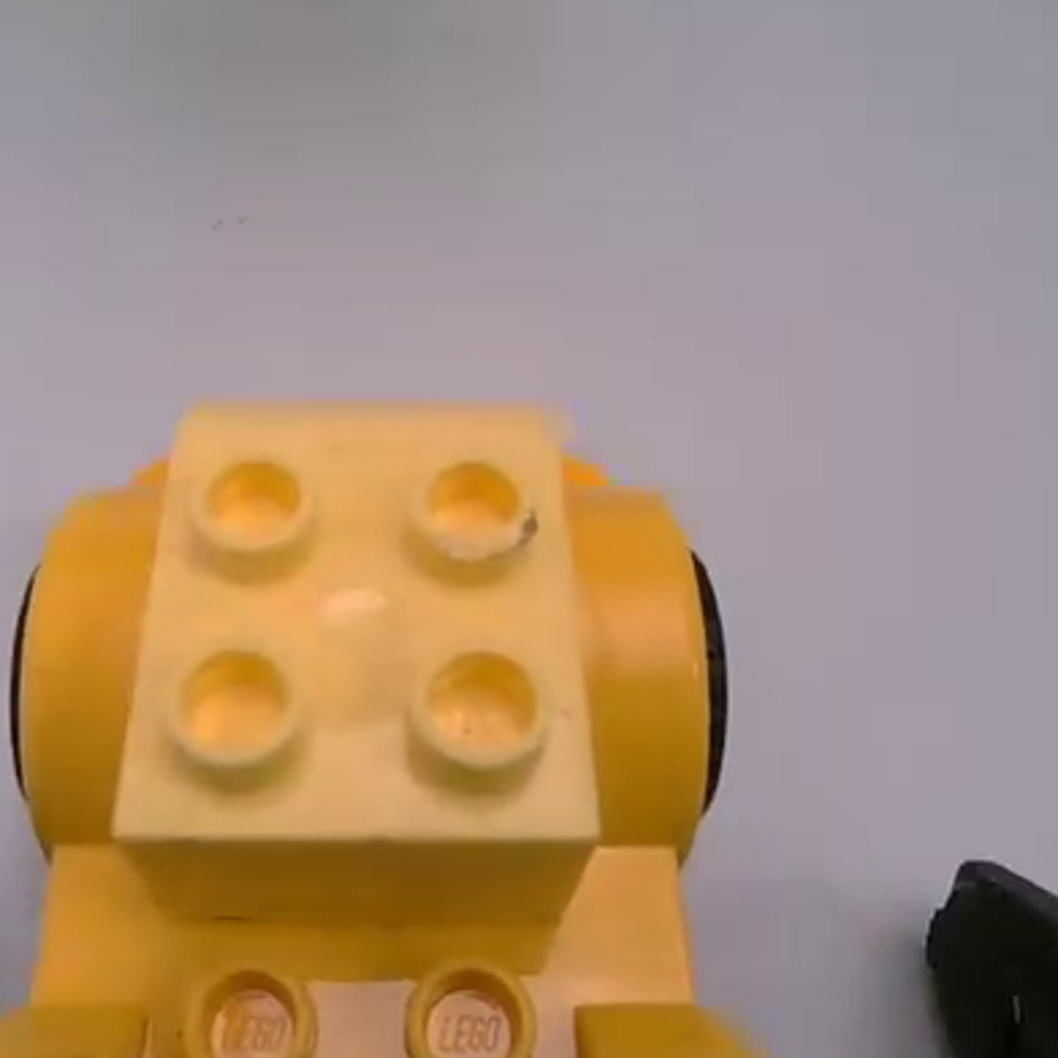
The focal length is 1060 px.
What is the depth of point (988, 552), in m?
0.13
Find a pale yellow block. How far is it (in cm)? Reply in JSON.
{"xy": [326, 571], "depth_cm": 7.8}
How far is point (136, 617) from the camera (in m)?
0.09
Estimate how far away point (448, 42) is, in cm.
19.0
